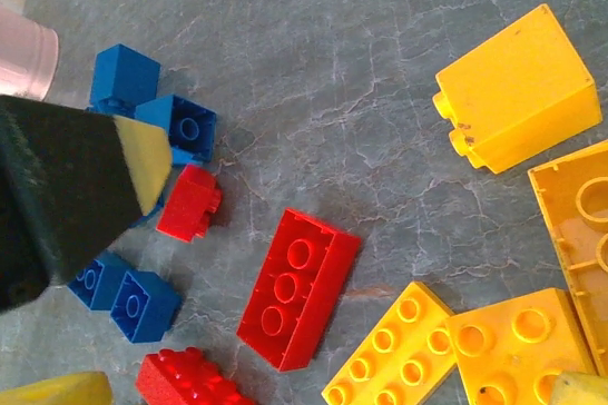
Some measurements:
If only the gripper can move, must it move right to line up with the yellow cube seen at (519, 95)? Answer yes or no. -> Yes
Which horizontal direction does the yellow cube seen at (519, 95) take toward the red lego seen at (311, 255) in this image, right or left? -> Left
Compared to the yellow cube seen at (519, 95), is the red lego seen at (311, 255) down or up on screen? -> Down
